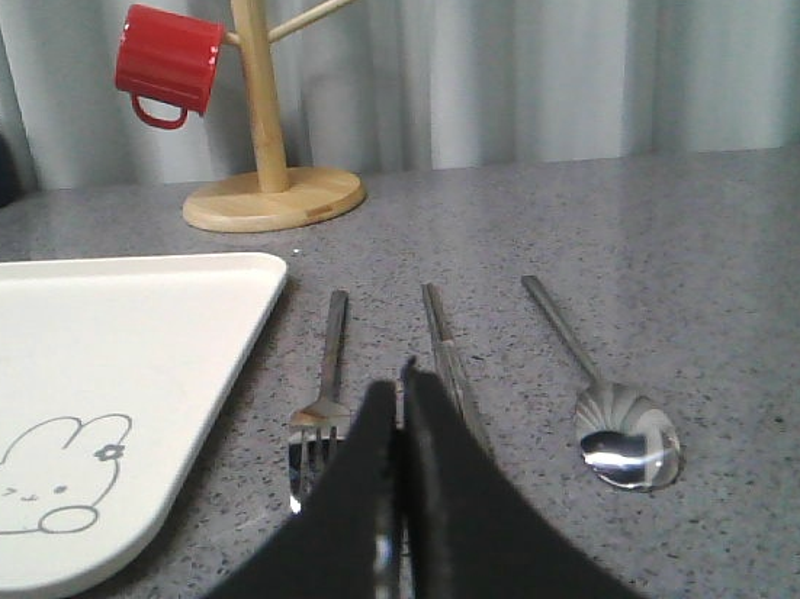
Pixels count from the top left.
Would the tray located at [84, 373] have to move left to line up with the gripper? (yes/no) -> No
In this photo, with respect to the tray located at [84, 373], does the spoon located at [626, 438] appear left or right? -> right
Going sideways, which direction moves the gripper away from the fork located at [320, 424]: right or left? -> right
